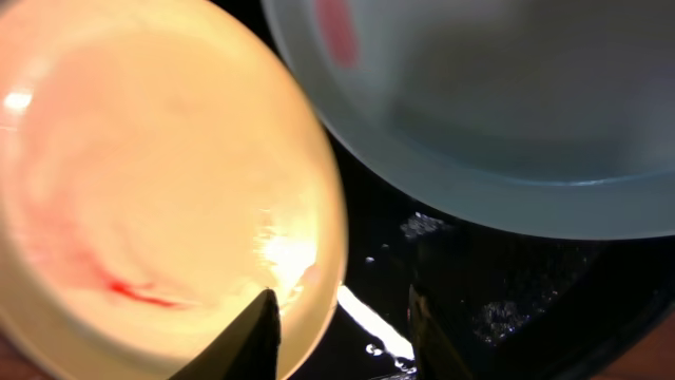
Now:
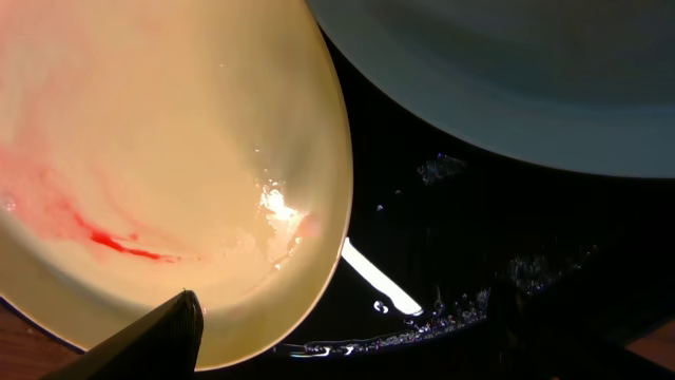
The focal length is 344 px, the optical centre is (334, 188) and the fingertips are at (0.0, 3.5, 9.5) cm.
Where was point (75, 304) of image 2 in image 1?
[89, 350]
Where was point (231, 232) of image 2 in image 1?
[238, 282]
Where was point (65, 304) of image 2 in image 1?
[81, 350]
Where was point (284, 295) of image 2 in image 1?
[286, 339]
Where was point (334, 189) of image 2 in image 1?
[332, 243]
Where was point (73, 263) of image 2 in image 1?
[89, 312]
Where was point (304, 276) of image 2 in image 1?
[305, 320]
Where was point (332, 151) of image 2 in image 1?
[330, 212]
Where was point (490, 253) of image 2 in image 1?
[467, 299]
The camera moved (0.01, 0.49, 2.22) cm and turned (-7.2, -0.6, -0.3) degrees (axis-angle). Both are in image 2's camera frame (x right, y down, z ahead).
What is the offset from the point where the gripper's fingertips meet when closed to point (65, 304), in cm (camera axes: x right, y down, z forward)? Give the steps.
Same point in image 1: (81, 350)
Lens distortion: small
Without the rotation = (81, 350) rotated by (7.2, 0.6, 0.3) degrees = (98, 298)
Parallax in x = 98 - 65 = 33 px
Pixels from centre = 98 - 334 = -236 px
Depth = (focal length * move right - pixels from centre * move ahead) / parallax = (344 * 0.01 - (-236) * 2.22) / 33 = (3.44 - (-523.92)) / 33 = 527.36 / 33 = 16.0 cm
Right of the camera ≈ -12.7 cm
Down from the camera ≈ 5.5 cm
From the fingertips = (right, down, depth) - fingertips = (-12.7, 5.5, 16.0) - (0.0, 3.5, 9.5) = (-12.7, 2.0, 6.5) cm
Between the fingers? no
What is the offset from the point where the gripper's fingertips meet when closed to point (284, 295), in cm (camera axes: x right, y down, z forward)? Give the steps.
Same point in image 1: (286, 339)
Lens distortion: small
Without the rotation = (286, 339) rotated by (7.2, 0.6, 0.3) degrees = (291, 289)
Parallax in x = 291 - 284 = 7 px, too small to triangulate
Depth ≈ 13.6 cm
Right of the camera = (x - centre x) * depth / focal length = (284 - 334) * 13.6 / 344 = -2.0 cm
Down from the camera = (y - centre y) * depth / focal length = (295 - 188) * 13.6 / 344 = 4.2 cm
From the fingertips = (right, down, depth) - fingertips = (-2.0, 4.2, 13.6) - (0.0, 3.5, 9.5) = (-2.0, 0.7, 4.1) cm
Between the fingers? no
